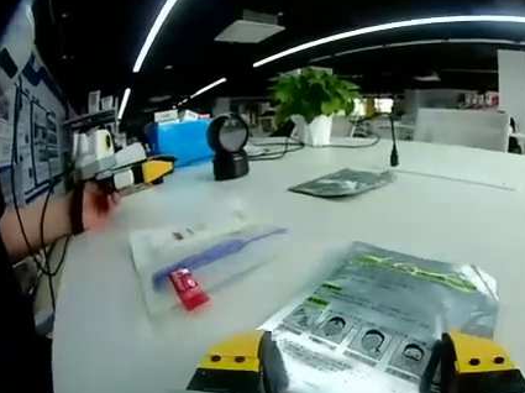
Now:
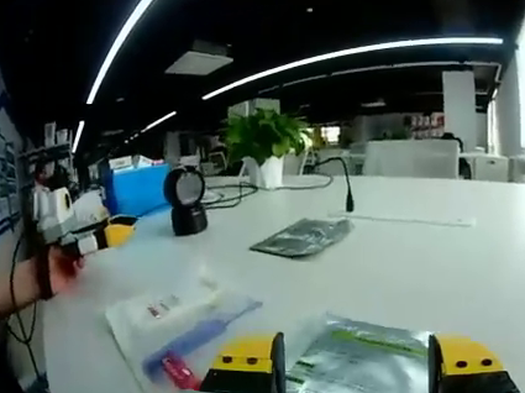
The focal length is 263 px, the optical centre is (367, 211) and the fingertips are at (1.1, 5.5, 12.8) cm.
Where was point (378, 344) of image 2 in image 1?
[413, 272]
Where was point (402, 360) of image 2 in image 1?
[438, 289]
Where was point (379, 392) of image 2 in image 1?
[413, 317]
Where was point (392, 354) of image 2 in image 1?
[427, 282]
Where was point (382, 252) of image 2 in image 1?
[421, 200]
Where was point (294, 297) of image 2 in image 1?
[325, 229]
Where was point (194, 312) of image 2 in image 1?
[218, 236]
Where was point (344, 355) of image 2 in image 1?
[374, 280]
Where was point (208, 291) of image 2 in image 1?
[237, 220]
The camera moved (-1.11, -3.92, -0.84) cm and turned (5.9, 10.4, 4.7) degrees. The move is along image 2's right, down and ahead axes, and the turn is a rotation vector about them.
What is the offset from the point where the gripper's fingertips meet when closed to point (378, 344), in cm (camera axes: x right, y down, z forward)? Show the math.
Match in image 1: (413, 272)
Lens distortion: too large to triangulate
Depth ≈ 17.9 cm
Right of the camera ≈ 0.8 cm
Down from the camera ≈ 10.0 cm
From the fingertips = (right, down, depth) - fingertips = (0.8, 10.0, 17.9) - (1.1, 5.5, 12.8) = (-0.3, 4.5, 5.1) cm
Is that point where the fingertips would close? no
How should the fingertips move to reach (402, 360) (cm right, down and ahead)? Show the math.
Match in image 1: (438, 289)
Lens distortion: too large to triangulate
Depth ≈ 16.2 cm
Right of the camera ≈ 2.4 cm
Down from the camera ≈ 10.4 cm
From the fingertips = (right, down, depth) - fingertips = (2.4, 10.4, 16.2) - (1.1, 5.5, 12.8) = (1.3, 4.9, 3.4) cm
Is that point where the fingertips would close? no
